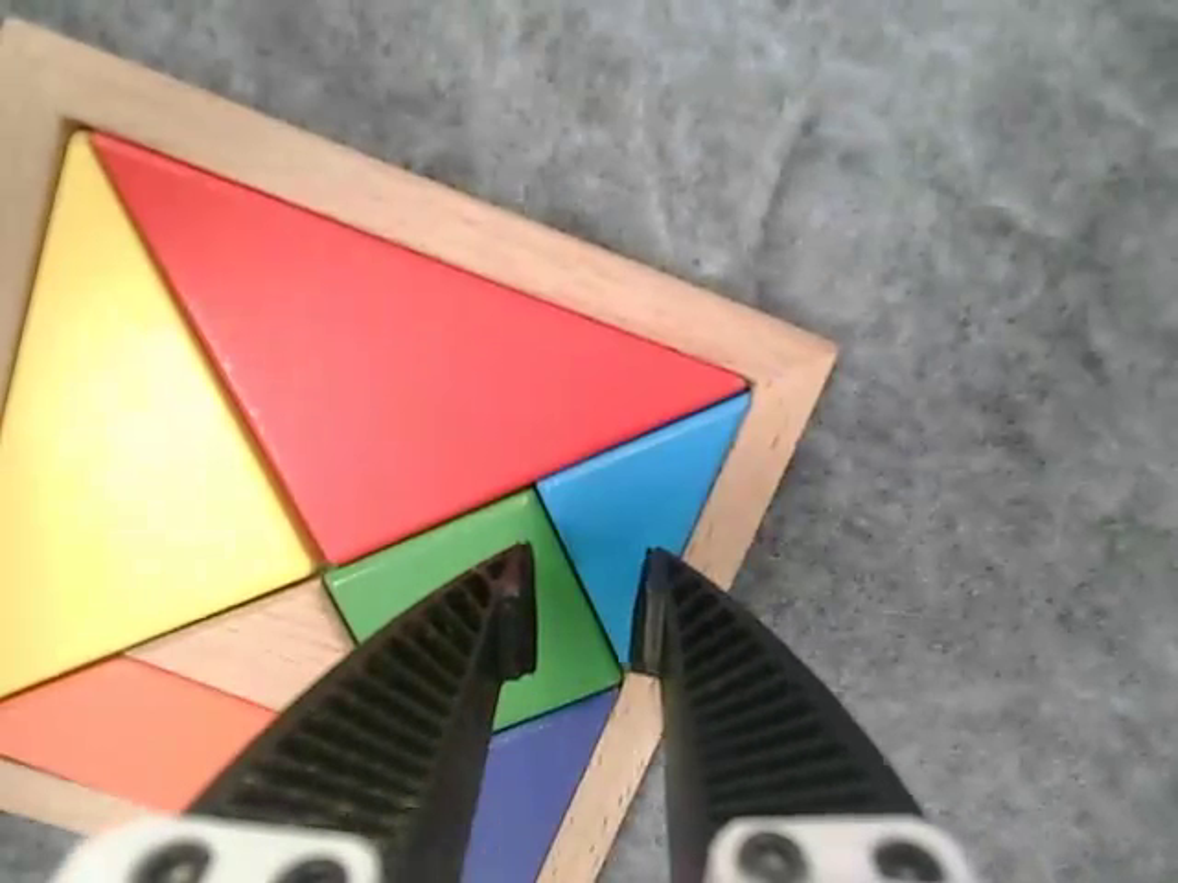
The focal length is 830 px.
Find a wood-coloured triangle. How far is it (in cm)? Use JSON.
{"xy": [249, 644], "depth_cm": 14.0}
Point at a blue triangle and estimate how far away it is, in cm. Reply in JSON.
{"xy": [646, 488], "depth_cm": 13.5}
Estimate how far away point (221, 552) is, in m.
0.136
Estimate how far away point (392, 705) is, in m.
0.093
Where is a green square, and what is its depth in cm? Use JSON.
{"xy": [409, 574], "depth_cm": 13.6}
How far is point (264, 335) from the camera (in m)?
0.129
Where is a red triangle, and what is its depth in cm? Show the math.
Pixel: (405, 368)
Edges: (315, 541), (423, 256)
Size in pixels = √((423 − 315)² + (541 − 256)²) = 305 px
Physical size ≈ 4.9 cm
Distance = focal length × physical size / size in pixels = 830 × 4.9 / 305 = 13.3 cm
